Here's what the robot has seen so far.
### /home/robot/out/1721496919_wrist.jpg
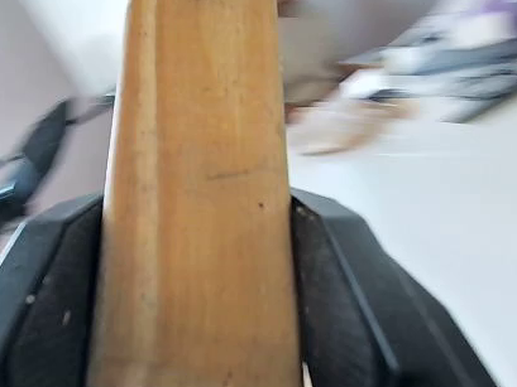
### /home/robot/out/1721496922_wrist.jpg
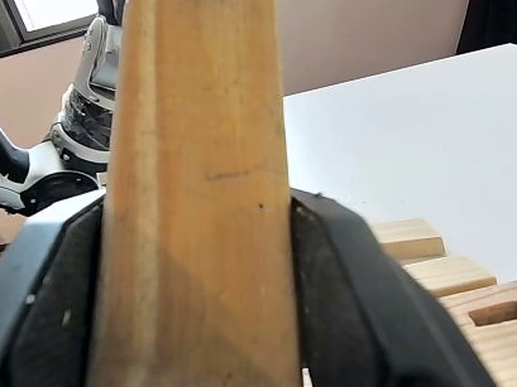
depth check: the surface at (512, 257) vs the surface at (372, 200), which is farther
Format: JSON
{"answer": "surface at (372, 200)"}
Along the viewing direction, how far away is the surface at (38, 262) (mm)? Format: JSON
{"answer_mm": 61}
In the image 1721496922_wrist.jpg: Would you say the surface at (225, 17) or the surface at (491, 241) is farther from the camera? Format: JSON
{"answer": "surface at (491, 241)"}
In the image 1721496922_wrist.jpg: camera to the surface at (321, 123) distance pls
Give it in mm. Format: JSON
{"answer_mm": 683}
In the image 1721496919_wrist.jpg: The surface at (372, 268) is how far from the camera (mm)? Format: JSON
{"answer_mm": 66}
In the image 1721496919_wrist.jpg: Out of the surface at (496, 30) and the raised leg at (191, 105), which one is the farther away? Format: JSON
{"answer": "surface at (496, 30)"}
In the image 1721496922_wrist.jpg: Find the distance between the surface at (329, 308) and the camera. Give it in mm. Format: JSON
{"answer_mm": 70}
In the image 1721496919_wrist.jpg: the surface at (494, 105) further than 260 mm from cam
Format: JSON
{"answer": true}
